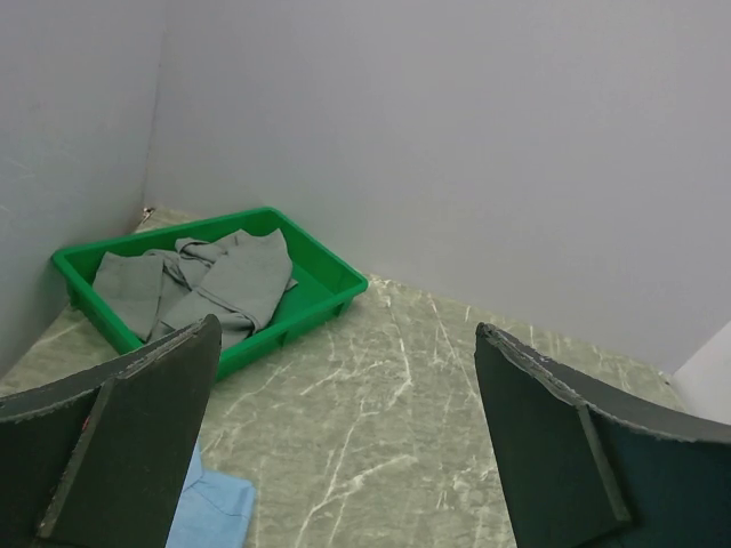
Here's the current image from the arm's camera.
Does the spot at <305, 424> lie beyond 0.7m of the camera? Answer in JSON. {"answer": false}
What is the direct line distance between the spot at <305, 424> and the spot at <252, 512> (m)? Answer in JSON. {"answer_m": 0.124}
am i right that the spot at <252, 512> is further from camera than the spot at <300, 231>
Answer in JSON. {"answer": false}
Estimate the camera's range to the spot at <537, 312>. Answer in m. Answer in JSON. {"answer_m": 0.934}
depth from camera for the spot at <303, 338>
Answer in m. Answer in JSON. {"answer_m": 0.665}
